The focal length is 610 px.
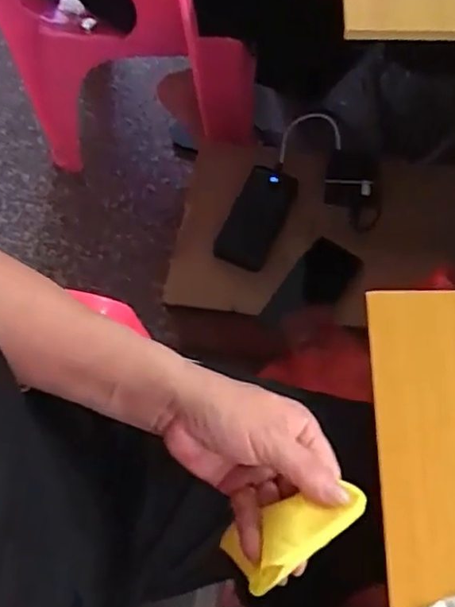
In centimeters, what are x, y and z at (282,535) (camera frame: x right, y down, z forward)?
(3.2, 13.1, 34.7)

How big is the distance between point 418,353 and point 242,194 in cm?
46.6

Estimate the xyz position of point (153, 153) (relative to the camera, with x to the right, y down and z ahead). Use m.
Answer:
(-0.141, -0.289, 1.165)

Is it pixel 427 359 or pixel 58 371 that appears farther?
pixel 427 359

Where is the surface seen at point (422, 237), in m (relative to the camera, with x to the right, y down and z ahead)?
(0.280, -0.096, 0.855)

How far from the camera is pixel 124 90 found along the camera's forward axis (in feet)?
4.064

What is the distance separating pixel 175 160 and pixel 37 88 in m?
0.274

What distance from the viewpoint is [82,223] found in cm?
112.1

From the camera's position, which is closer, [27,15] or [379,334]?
[379,334]

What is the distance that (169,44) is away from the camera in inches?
32.12

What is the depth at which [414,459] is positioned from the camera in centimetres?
49.3

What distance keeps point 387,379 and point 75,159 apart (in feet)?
2.897

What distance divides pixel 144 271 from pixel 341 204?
0.380m

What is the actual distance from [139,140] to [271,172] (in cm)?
39.2

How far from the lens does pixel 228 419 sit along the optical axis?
37.3cm

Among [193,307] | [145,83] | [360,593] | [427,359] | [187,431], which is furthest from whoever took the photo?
[145,83]

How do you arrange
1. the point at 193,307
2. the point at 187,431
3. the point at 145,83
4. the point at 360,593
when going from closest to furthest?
the point at 187,431
the point at 360,593
the point at 193,307
the point at 145,83

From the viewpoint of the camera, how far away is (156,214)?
1.106m

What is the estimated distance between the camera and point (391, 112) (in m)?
1.292

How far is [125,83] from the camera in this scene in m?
1.223

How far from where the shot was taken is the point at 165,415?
0.389m

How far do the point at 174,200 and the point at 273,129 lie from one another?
26.4cm

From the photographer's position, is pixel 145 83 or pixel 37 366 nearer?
pixel 37 366
